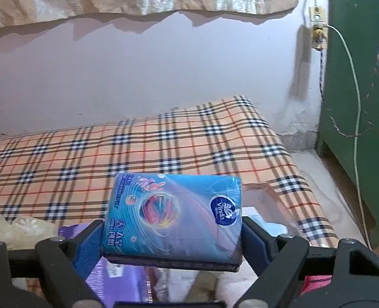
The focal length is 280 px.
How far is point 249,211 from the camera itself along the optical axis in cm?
40.8

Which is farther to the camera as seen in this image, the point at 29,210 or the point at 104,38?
the point at 104,38

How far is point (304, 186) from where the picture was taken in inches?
17.44

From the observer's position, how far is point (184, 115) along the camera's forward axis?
665 mm

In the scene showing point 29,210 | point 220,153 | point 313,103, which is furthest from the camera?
point 313,103

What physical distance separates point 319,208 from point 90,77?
923 mm

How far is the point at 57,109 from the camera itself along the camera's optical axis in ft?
3.53

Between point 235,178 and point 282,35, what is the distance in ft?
3.32

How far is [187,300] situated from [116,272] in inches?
3.23

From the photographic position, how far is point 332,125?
3.432 feet

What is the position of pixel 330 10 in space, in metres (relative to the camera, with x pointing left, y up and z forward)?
(-0.544, 0.538, 0.889)

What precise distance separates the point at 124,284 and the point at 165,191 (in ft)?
0.54

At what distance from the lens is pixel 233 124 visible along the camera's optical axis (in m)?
0.61

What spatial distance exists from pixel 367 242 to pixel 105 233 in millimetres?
976

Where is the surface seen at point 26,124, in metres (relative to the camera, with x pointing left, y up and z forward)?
(0.712, 0.128, 1.098)

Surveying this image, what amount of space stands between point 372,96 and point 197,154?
0.62 meters

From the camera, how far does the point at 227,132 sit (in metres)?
0.59

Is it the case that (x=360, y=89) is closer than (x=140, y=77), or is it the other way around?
(x=360, y=89)

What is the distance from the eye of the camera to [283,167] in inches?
19.11

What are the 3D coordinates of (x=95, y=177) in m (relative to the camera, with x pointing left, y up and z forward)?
(0.170, -0.042, 0.499)

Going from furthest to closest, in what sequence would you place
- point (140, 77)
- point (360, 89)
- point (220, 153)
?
point (140, 77) > point (360, 89) > point (220, 153)

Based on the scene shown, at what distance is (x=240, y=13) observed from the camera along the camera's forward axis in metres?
0.93
